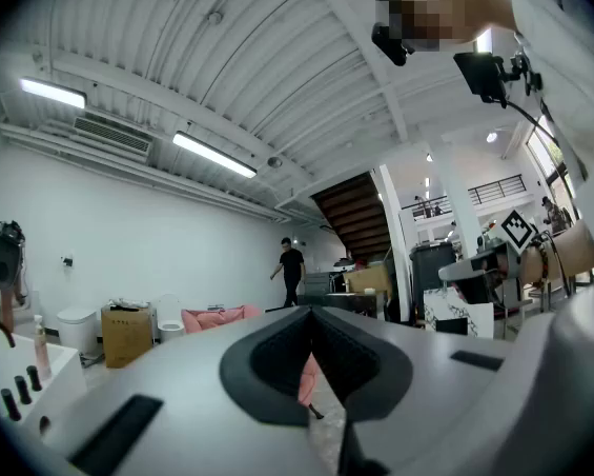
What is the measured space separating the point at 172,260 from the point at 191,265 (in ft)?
1.090

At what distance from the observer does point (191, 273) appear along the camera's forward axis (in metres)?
2.472

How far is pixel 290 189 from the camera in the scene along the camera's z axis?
3232 millimetres

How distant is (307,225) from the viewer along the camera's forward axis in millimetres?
5091

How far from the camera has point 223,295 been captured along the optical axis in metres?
2.793

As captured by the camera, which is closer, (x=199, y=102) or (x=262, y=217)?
(x=199, y=102)

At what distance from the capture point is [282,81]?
1.202 m

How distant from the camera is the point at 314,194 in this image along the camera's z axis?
312.6 centimetres

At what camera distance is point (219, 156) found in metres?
1.753

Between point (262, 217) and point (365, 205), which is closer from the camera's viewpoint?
point (365, 205)

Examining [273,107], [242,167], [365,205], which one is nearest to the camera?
[273,107]

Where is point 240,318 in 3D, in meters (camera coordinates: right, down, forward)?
(-0.451, 0.637, 1.160)

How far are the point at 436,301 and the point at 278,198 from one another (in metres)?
3.064

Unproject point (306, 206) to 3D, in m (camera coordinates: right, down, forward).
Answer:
(0.221, -0.733, 3.677)

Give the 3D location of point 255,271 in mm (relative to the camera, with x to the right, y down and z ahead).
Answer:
(-905, 734, 3437)

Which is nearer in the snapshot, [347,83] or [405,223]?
[347,83]

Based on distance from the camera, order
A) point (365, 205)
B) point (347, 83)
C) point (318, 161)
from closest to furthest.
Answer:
point (347, 83)
point (318, 161)
point (365, 205)

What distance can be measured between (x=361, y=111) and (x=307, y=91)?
712 mm

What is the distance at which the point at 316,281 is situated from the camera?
2.545 meters

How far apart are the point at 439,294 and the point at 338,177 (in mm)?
2163

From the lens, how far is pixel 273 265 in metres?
3.835

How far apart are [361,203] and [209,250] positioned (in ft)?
10.051

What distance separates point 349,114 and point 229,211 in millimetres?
2840
